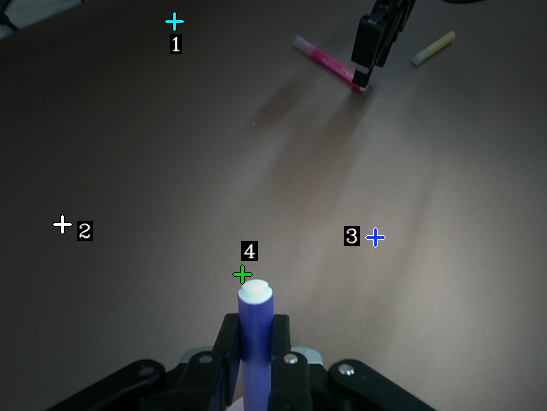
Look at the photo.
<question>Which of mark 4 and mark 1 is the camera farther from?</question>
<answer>Mark 1.</answer>
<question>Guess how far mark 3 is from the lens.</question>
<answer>37.8 cm.</answer>
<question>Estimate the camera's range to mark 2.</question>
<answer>31.8 cm.</answer>
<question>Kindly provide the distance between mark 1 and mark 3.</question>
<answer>41.4 cm.</answer>
